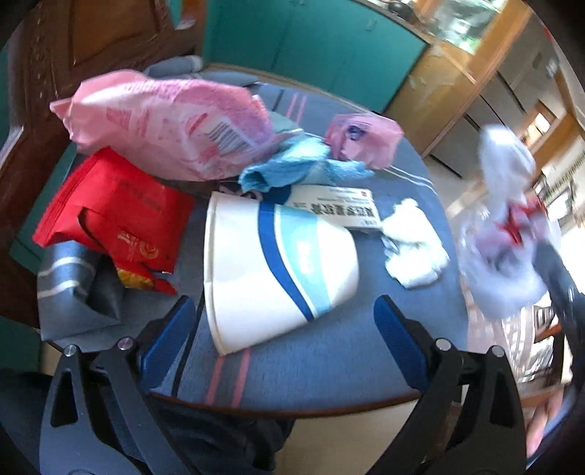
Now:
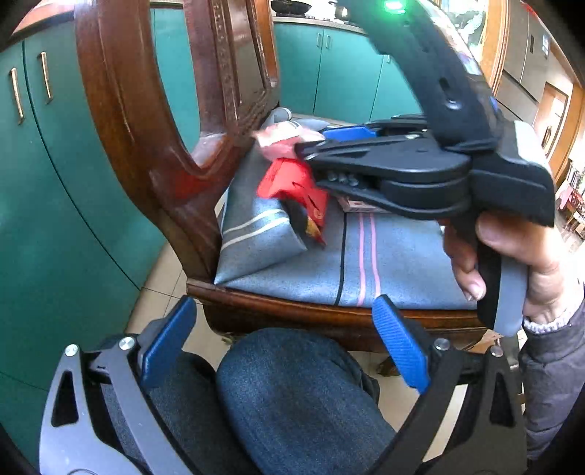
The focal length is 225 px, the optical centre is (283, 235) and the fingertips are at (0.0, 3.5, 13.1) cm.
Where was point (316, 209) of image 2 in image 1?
[145, 243]
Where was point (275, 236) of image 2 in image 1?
[65, 307]
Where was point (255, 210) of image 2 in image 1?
[56, 251]
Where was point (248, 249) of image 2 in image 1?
[49, 313]
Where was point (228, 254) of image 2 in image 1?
[40, 310]
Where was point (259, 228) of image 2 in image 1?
[53, 286]
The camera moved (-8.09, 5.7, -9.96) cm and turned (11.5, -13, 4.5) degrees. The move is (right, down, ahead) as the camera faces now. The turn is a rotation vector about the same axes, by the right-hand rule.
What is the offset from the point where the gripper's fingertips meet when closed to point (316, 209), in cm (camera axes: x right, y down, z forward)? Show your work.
Match in image 1: (145, 243)
Lens distortion: too large to triangulate
Estimated depth ≈ 20.8 cm
Right of the camera = (x - centre x) · depth / focal length = (316 - 283) · 20.8 / 225 = 3.1 cm
Down from the camera = (y - centre y) · depth / focal length = (209 - 235) · 20.8 / 225 = -2.4 cm
From the fingertips = (right, down, depth) - fingertips = (3.1, -2.4, 20.8) - (0.0, 3.5, 13.1) = (3.1, -5.9, 7.7) cm
Between the fingers? no
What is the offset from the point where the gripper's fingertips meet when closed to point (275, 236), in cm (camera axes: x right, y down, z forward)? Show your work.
Match in image 1: (65, 307)
Lens distortion: too large to triangulate
Estimated depth ≈ 17.9 cm
Right of the camera = (x - centre x) · depth / focal length = (275 - 283) · 17.9 / 225 = -0.6 cm
Down from the camera = (y - centre y) · depth / focal length = (236 - 235) · 17.9 / 225 = 0.1 cm
From the fingertips = (right, down, depth) - fingertips = (-0.6, 0.1, 17.9) - (0.0, 3.5, 13.1) = (-0.6, -3.4, 4.8) cm
Between the fingers? no
